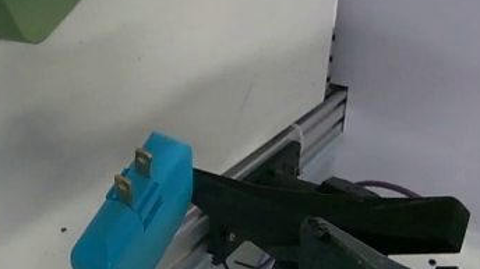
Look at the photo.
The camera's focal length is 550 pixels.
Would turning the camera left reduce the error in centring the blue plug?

Yes.

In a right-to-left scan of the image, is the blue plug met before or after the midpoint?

After.

